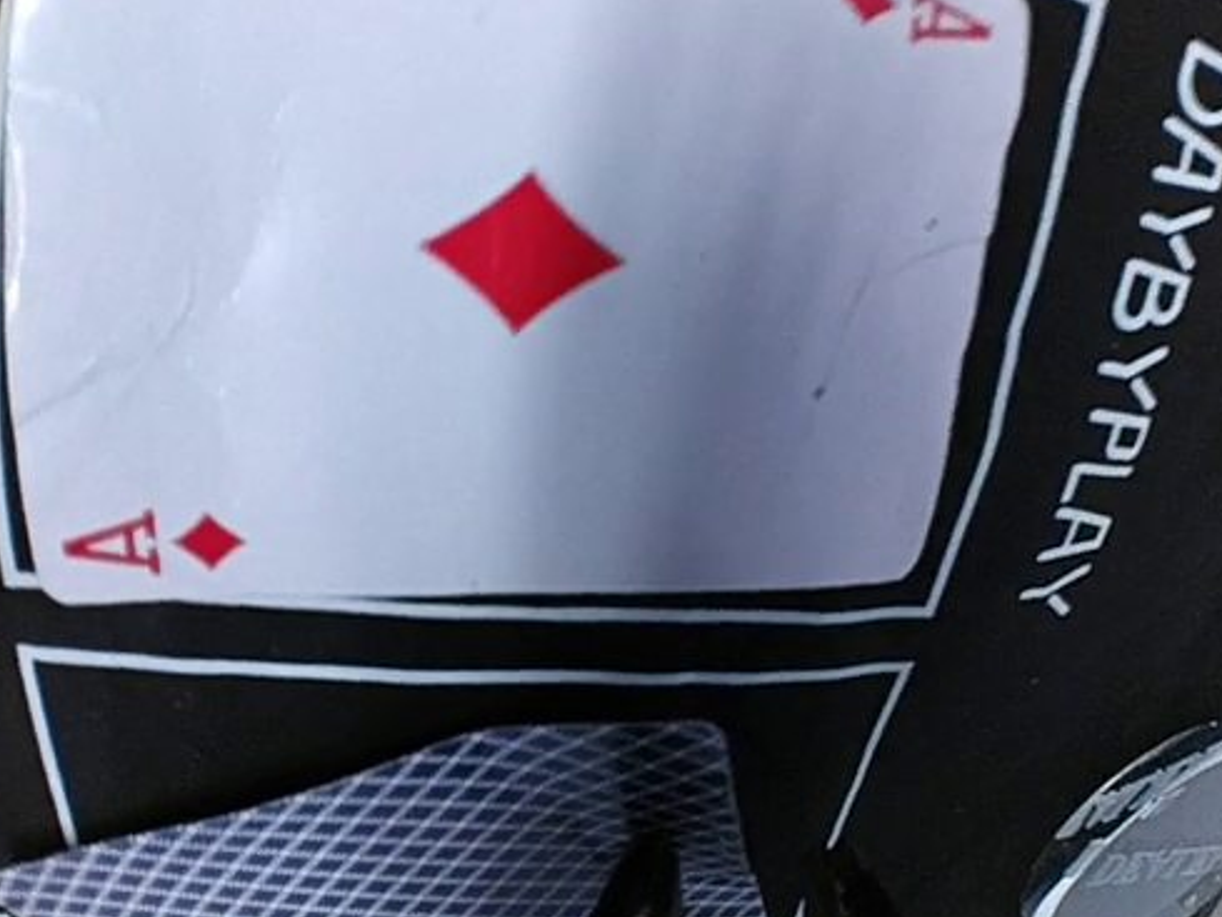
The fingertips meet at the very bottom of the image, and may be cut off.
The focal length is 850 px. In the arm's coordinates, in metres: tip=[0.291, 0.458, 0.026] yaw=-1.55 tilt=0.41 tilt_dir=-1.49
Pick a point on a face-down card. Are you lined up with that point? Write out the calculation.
Face-down card: pixel (373, 883)
Going straight down, the gripper lands at: (727, 854)
Gap right in the picture ≈ -0.042 m
Gap up in the picture ≈ 0.010 m (measured in the arm's xy plane; from this camera angle, the point appears below the landing spot)
Picture right, in the arm's axes = (cos(yaw), sin(yaw)) = (cos(-1.55), sin(-1.55)) = (0.021, -1.000)
Picture up, in the arm's axes = (-sin(yaw), cos(yaw)) = (1.000, 0.021)
Move = gap right × picture right + gap up × picture up = -0.042 × (0.021, -1.000) + 0.010 × (1.000, 0.021) = (0.009, 0.042) m
New position = tip + move = (0.291, 0.458) + (0.009, 0.042) = (0.300, 0.500) m
Distance to move = √(0.009² + 0.042²) = 0.043 m
Lined up (within 0.02 m)? 0.043 ≥ 0.02, so no
